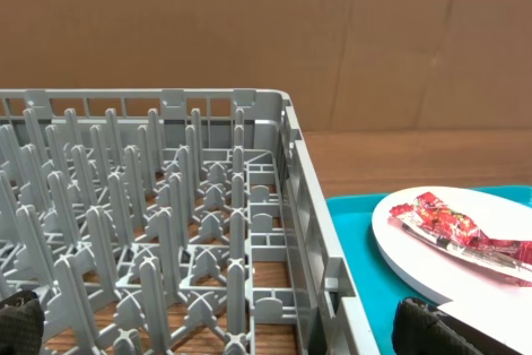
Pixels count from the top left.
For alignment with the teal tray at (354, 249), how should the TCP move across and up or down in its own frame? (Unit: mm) Right: 131 mm, down: 144 mm.
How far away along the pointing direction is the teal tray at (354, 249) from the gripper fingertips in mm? 222 mm.
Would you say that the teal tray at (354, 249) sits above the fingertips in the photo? Yes.
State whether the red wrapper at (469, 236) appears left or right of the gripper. Right.
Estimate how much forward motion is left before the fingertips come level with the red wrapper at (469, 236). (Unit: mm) 210 mm.
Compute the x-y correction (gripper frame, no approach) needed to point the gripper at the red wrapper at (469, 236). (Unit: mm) Right: 231 mm, down: 122 mm.
